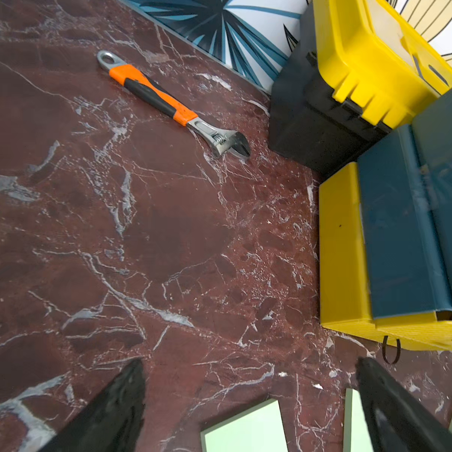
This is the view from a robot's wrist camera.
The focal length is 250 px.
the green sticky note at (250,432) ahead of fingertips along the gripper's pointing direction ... 6 centimeters
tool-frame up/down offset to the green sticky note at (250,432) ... down by 17 centimeters
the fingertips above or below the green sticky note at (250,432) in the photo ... above
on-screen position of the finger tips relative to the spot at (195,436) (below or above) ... above
